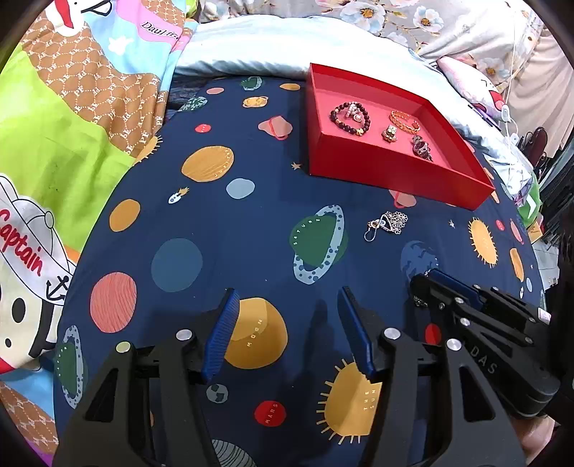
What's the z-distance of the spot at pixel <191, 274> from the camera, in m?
0.142m
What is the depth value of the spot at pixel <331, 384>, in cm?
11.6cm
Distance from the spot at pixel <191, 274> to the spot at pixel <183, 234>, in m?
0.034m
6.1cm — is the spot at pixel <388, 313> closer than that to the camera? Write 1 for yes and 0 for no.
0
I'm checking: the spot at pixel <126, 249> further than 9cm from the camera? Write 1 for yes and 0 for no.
1
